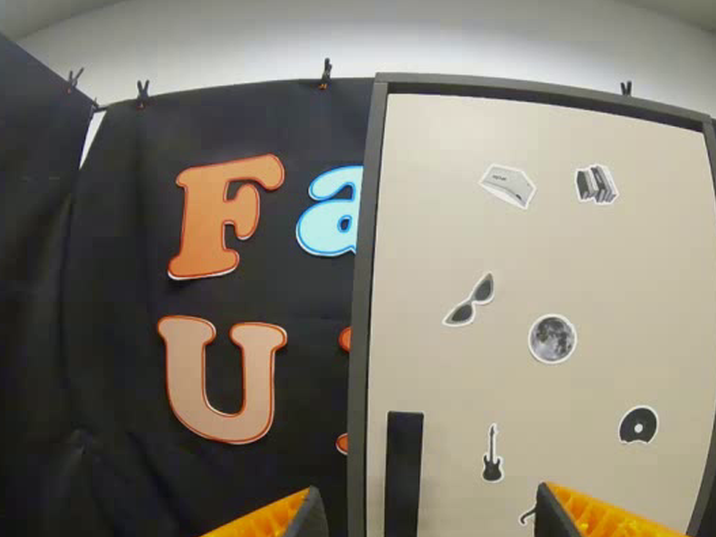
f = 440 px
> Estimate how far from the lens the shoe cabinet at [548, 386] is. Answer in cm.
32.2 cm
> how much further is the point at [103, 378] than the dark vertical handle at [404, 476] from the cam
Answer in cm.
58.1 cm
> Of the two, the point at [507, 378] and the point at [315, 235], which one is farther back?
the point at [315, 235]
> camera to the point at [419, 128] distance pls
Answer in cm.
38.4 cm
